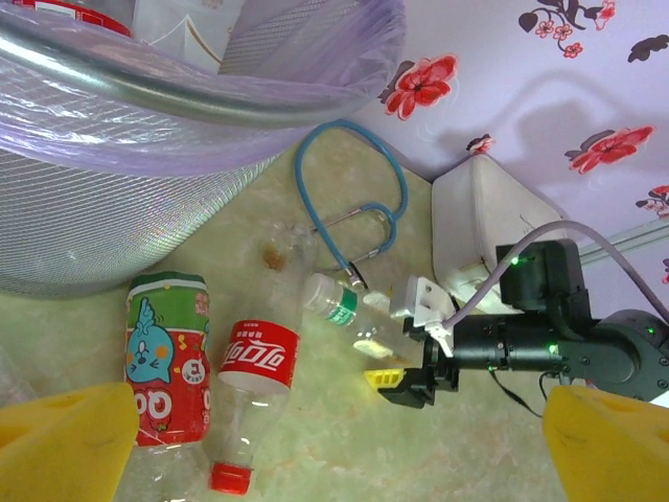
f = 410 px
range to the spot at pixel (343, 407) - 0.433 m
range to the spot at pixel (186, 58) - 0.275 m
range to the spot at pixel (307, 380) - 0.419 m
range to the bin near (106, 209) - 0.191 m
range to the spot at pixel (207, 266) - 0.399 m
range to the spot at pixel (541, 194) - 0.745 m
